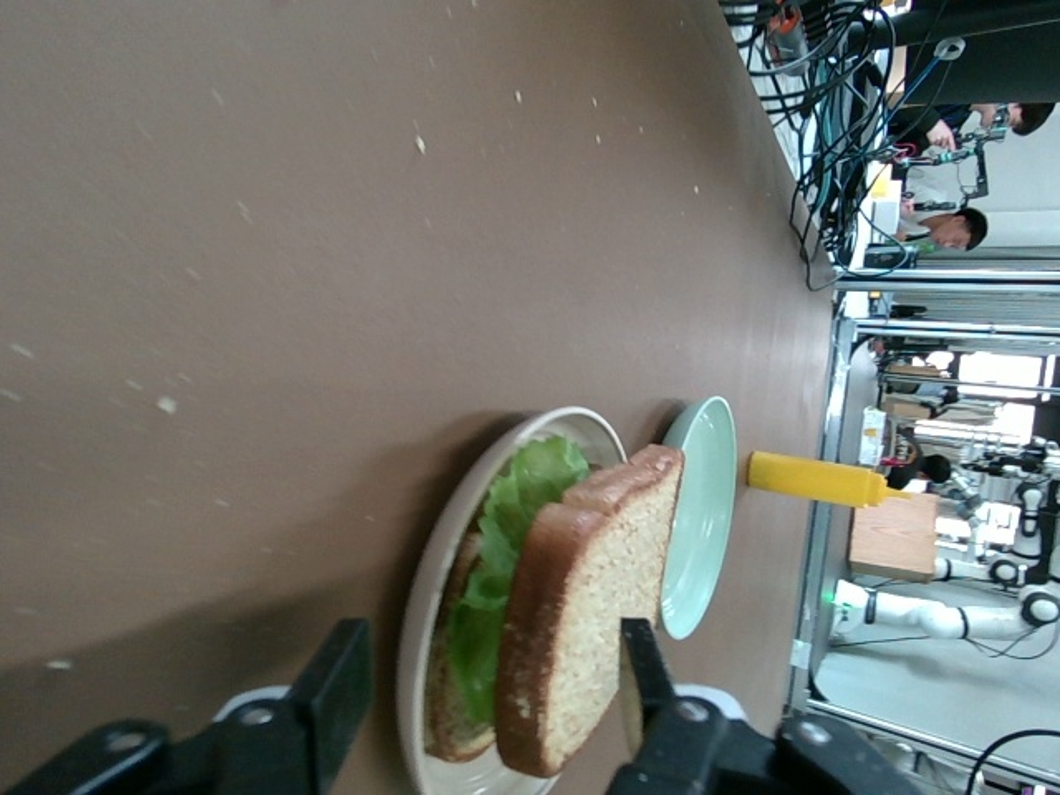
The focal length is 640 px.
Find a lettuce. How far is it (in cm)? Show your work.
Position in the image: (547, 467)
Opposite edges: (459, 686), (555, 438)
Apparent size = sqrt((555 - 459)**2 + (686 - 438)**2) = 266 px
True size ~ 10.3 cm
Depth = focal length * true size / apparent size = 640 * 10.3 / 266 = 24.8 cm
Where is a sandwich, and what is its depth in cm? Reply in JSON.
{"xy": [560, 558], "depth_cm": 21.2}
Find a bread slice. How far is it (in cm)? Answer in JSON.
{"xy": [593, 554], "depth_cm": 22.3}
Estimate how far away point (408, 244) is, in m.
0.234
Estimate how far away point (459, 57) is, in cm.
24.7
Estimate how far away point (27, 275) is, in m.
0.136
